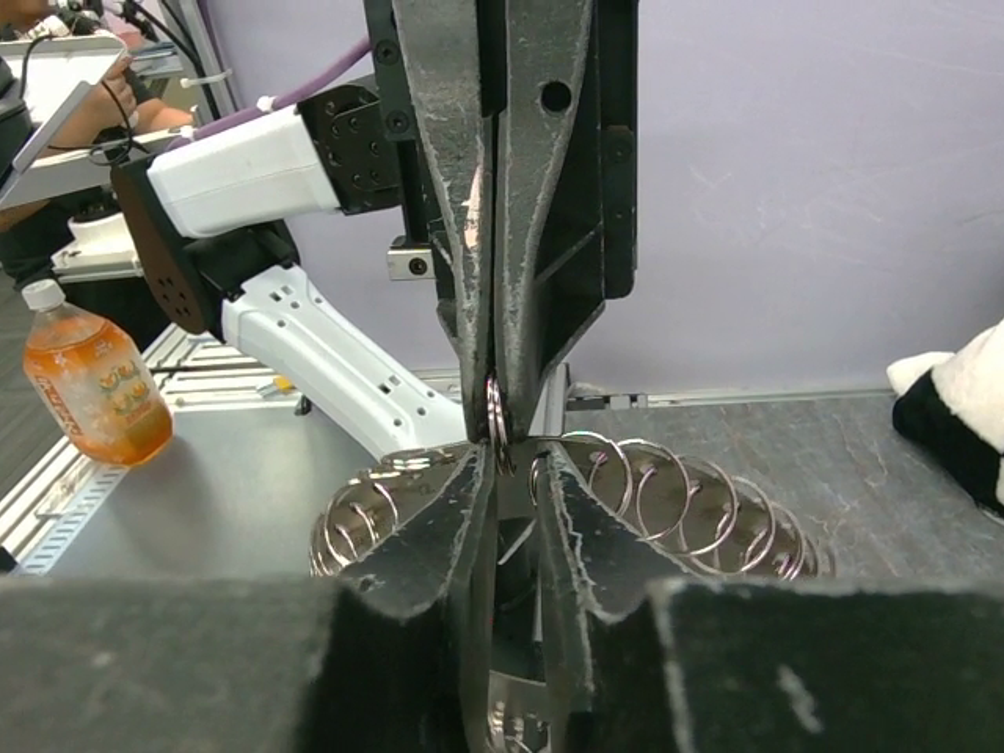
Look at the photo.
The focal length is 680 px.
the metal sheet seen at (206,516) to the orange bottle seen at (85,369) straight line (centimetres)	18.4
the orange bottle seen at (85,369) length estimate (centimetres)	20.4
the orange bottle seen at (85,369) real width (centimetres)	10.2
